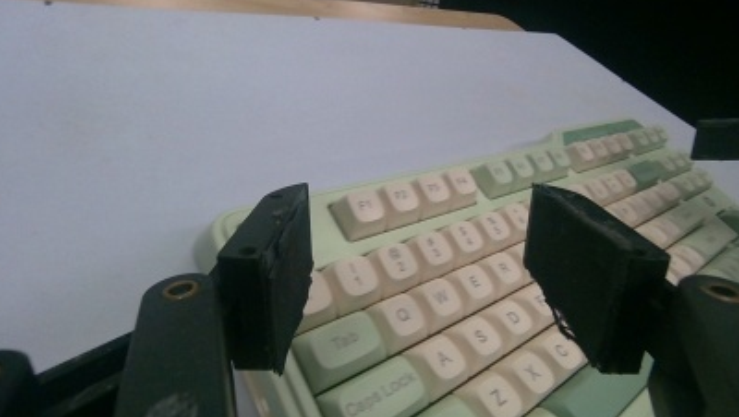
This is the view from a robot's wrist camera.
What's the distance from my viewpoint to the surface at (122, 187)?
7.2 inches
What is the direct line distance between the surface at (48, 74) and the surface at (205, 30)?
4.5 inches
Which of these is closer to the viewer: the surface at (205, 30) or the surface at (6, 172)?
the surface at (6, 172)
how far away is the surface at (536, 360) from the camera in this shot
5.6 inches
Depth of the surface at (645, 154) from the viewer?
11.7 inches
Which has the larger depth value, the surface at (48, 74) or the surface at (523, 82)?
the surface at (523, 82)
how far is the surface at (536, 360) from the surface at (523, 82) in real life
13.5 inches
